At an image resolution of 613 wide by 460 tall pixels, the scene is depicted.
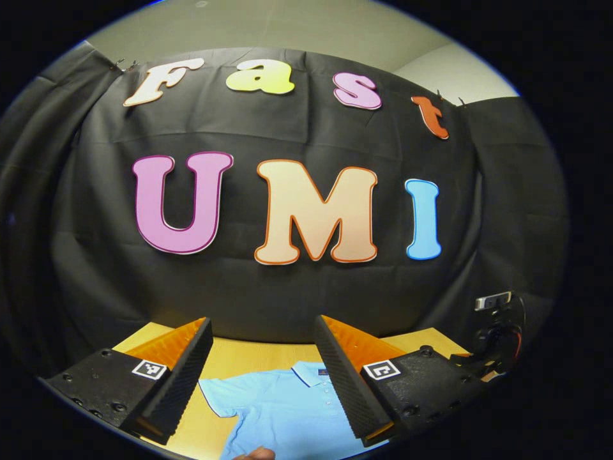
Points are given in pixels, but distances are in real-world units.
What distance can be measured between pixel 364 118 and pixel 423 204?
1.250ft

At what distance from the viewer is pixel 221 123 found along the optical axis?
0.500 metres

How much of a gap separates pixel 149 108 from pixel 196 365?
0.856 meters

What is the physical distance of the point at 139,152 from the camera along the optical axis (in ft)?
1.446

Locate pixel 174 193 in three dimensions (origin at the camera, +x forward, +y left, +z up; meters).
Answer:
(0.465, 0.355, 0.116)

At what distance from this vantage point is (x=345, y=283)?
0.555 metres

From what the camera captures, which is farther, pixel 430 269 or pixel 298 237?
pixel 430 269

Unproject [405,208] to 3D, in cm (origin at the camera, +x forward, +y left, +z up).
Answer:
(59.0, -31.5, 7.5)

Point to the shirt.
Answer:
[280,409]

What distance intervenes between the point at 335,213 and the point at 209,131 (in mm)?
459

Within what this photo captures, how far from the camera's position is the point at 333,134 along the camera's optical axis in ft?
1.872

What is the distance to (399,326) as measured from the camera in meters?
0.613

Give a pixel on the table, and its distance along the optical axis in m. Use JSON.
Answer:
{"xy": [235, 368], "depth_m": 0.394}

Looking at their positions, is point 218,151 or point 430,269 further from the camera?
point 430,269

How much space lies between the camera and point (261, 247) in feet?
1.673

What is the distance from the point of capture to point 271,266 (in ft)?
1.696

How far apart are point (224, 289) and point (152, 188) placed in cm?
38.7

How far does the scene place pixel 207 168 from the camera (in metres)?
0.465

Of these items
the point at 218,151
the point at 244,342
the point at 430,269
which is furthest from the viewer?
the point at 430,269

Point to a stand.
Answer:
(496, 319)
